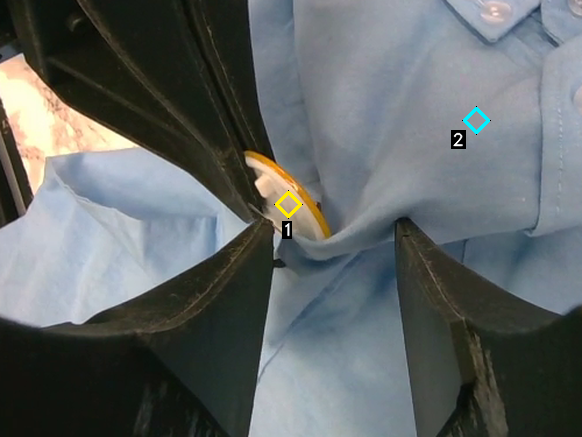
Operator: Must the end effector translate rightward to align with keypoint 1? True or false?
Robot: false
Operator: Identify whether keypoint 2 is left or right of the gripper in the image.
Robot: right
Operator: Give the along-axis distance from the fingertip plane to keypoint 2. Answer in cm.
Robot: around 2.8 cm
